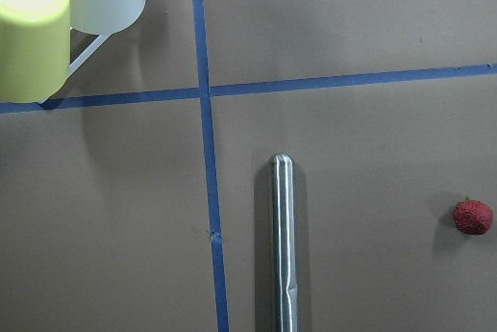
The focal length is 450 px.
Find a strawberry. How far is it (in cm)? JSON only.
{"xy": [472, 216], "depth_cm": 37.8}
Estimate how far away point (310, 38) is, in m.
0.417
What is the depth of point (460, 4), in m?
0.416
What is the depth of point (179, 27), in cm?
42.0
